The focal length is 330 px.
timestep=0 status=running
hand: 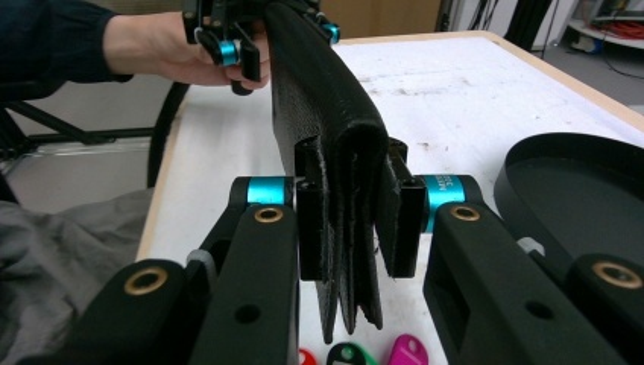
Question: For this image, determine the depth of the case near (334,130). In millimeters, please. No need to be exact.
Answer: 89

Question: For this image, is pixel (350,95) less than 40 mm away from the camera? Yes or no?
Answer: no

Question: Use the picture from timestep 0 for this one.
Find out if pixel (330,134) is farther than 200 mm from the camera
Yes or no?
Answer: no

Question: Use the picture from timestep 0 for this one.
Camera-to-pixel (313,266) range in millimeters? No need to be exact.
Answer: 92

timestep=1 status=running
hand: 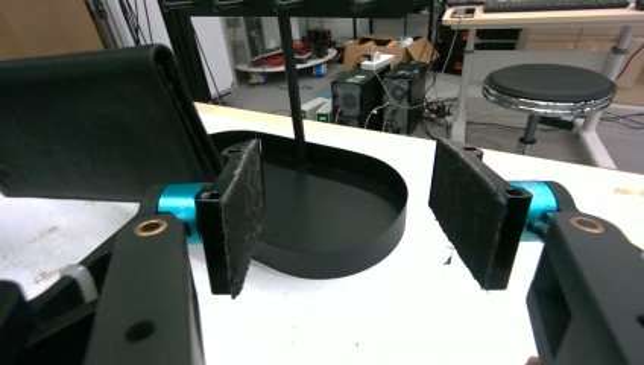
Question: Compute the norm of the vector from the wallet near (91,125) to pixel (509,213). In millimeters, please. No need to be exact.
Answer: 204

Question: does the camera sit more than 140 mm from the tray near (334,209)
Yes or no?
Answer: yes

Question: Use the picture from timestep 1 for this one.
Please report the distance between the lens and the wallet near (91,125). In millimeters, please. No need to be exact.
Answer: 181

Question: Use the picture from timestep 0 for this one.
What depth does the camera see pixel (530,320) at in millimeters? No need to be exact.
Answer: 49

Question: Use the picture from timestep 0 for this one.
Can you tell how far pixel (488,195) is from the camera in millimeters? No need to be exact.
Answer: 285

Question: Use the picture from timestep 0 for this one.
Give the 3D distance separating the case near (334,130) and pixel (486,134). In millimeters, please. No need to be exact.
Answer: 323

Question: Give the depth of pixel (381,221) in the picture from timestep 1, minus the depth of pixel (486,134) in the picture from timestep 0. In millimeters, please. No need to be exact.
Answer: -53

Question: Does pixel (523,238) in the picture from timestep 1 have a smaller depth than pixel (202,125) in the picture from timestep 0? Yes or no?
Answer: yes

